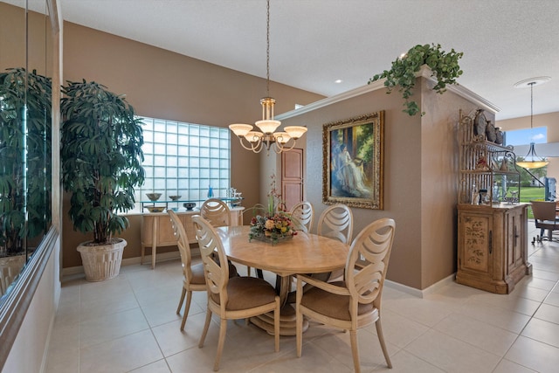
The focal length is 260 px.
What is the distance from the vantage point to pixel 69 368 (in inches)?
70.2

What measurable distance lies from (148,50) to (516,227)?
5.89 meters

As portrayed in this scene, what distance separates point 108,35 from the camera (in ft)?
12.8

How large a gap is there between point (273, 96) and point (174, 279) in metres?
4.14

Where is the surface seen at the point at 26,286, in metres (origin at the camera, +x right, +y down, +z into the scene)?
(-1.08, 0.43, 1.12)

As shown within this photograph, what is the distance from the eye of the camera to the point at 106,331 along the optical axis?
223cm

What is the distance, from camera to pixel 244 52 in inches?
174

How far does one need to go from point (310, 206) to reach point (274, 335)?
1527mm

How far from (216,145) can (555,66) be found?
6196mm

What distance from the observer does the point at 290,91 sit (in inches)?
237

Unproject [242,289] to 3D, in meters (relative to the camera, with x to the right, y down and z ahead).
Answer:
(-0.28, 0.78, 1.98)

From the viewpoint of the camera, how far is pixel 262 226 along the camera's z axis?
243cm

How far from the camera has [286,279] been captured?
7.13 feet

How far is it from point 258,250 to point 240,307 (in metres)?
0.46

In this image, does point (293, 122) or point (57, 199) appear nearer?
point (57, 199)

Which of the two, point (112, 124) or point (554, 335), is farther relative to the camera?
point (112, 124)

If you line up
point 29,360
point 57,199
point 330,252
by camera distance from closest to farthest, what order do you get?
point 29,360 → point 330,252 → point 57,199

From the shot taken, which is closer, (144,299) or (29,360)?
(29,360)

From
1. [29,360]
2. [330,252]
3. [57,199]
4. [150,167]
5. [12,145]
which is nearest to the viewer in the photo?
[12,145]

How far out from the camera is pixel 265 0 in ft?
10.3

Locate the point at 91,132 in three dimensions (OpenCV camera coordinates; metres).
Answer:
(-2.26, -0.65, 3.13)

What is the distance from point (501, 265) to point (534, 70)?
406 cm

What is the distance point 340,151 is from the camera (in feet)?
12.5
